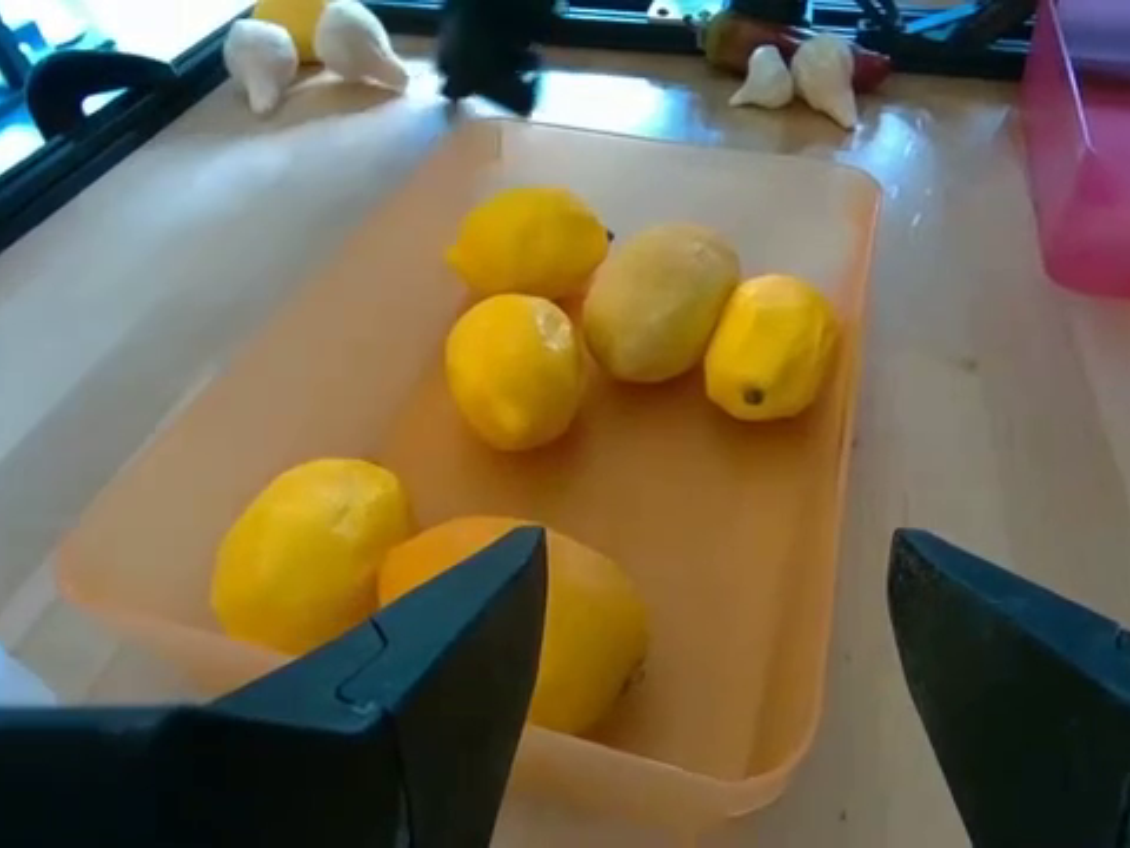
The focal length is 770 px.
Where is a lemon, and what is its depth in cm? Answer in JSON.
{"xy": [528, 248], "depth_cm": 31.8}
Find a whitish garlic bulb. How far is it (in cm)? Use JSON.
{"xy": [260, 57], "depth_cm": 49.2}
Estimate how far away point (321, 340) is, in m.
0.274
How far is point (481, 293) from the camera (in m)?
0.332
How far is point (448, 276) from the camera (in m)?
0.341
